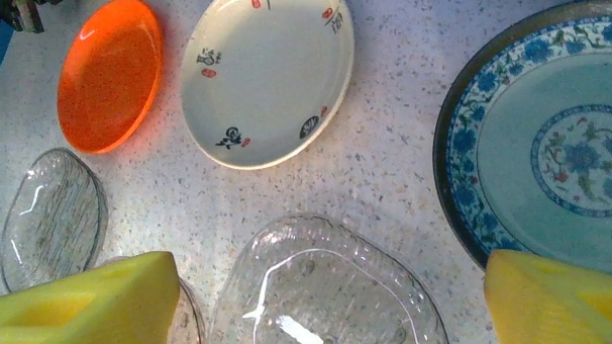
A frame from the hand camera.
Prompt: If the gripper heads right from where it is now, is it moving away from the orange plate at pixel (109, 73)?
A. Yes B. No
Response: A

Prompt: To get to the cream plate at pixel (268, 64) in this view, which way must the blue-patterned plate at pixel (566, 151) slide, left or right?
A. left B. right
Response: A

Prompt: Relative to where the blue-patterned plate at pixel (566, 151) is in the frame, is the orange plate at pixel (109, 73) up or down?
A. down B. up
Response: B

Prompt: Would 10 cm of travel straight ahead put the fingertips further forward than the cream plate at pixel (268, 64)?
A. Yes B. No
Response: B

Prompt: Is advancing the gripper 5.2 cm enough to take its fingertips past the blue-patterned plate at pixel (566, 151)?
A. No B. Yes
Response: A

